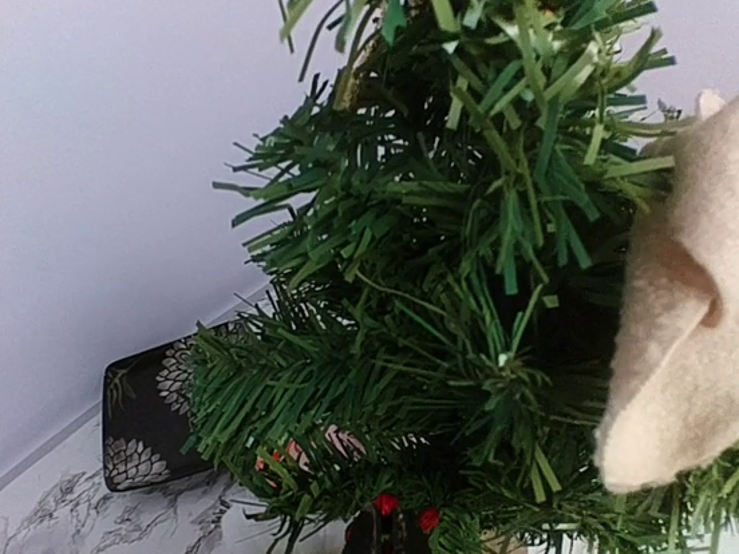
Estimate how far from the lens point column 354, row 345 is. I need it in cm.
12.3 centimetres
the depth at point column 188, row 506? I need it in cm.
37.0 centimetres
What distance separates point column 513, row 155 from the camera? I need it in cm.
6.4 centimetres
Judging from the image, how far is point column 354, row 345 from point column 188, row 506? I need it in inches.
14.2 inches
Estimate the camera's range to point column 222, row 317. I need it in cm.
60.6 centimetres
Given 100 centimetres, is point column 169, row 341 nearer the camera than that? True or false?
true
